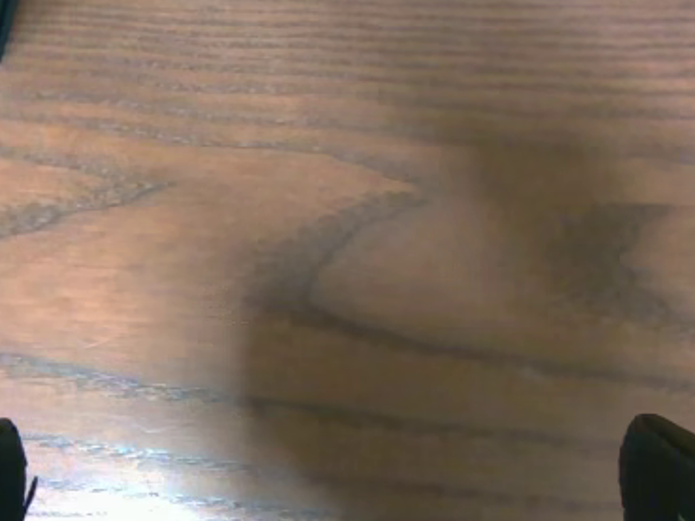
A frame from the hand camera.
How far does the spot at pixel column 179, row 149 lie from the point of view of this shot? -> 0.195 meters
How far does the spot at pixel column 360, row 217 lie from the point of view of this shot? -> 0.192 meters
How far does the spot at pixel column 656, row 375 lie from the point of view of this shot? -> 0.185 meters
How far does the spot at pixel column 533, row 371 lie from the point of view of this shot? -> 0.183 meters
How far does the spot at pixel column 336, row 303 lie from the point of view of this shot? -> 0.185 meters
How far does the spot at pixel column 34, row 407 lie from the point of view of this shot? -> 0.173 meters
